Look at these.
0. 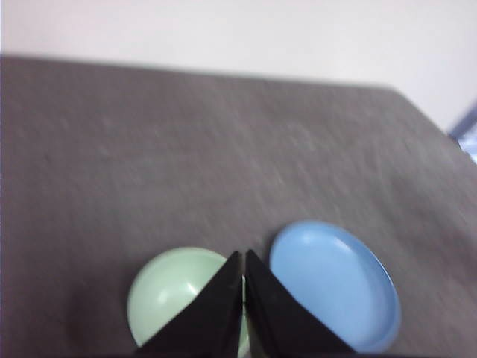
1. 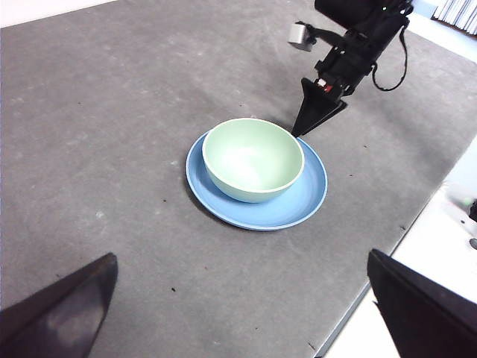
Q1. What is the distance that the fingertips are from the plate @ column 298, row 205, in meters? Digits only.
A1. 0.347

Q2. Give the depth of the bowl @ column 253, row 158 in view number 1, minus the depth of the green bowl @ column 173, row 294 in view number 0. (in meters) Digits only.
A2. 0.111

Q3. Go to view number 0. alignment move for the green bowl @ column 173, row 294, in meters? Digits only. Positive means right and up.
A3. -0.086, -0.200

